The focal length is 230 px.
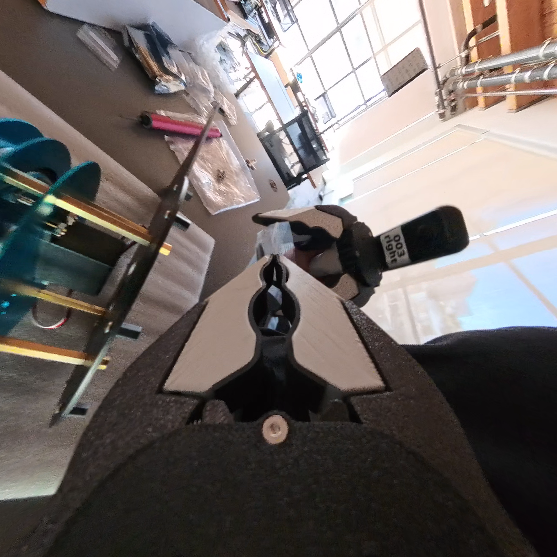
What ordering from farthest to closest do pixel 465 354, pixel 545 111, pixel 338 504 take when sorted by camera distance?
pixel 545 111 > pixel 465 354 > pixel 338 504

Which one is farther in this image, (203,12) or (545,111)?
(545,111)

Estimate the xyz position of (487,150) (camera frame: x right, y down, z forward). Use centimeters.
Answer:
(273.5, -167.6, 305.8)

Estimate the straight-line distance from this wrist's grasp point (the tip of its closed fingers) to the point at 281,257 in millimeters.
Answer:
26

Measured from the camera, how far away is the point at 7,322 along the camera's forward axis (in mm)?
130

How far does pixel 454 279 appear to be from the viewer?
6.221 ft

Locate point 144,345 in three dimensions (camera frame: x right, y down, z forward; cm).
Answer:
(-12.9, 6.4, 22.6)

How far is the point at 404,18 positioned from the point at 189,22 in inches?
250.84

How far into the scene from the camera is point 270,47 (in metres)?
3.280

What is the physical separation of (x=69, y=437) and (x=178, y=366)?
0.176 meters

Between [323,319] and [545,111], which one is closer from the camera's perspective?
[323,319]

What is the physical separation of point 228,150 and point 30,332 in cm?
43.7

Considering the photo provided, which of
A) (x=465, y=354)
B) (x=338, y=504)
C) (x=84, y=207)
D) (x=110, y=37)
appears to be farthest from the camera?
(x=110, y=37)

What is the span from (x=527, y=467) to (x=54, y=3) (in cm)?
59.0

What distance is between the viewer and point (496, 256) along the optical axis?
1808 millimetres

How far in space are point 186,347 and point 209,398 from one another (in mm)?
20

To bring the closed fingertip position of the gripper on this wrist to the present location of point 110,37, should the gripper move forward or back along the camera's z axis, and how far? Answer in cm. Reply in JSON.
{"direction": "forward", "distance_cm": 15.9}

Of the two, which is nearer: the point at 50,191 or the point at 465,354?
the point at 50,191

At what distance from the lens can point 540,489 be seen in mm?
150

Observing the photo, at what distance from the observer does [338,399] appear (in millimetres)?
63

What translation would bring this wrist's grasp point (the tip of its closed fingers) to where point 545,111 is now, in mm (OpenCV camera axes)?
(3275, -2035, 2717)

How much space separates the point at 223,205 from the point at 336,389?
38.6 centimetres

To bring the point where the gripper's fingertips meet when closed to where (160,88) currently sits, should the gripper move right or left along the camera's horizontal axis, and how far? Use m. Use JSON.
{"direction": "left", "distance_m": 0.177}

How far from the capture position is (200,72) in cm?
44.4

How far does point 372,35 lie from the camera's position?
455.7 centimetres

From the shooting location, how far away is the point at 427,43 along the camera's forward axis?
422.6cm

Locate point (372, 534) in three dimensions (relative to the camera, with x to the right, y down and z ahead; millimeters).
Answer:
(15, 42, 38)
